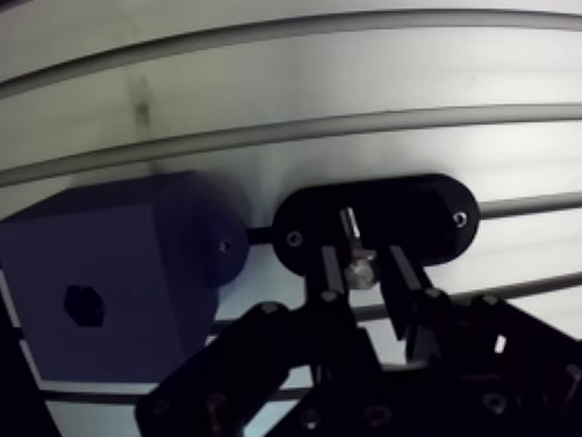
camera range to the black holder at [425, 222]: 20.6 cm
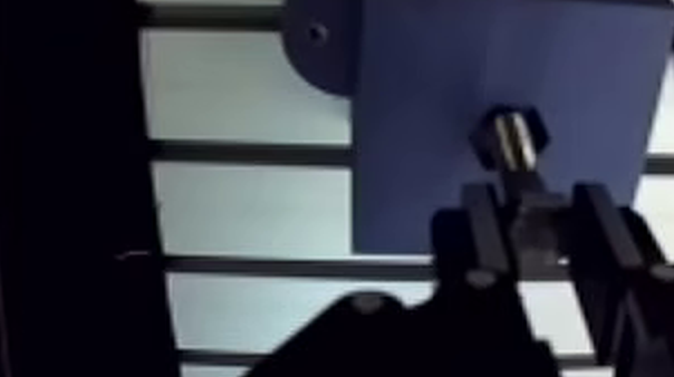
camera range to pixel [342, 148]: 29.8 cm
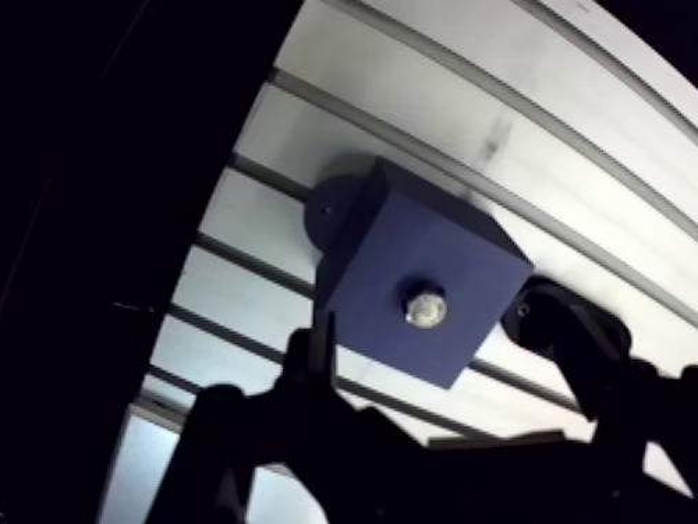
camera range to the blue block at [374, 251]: 22.4 cm
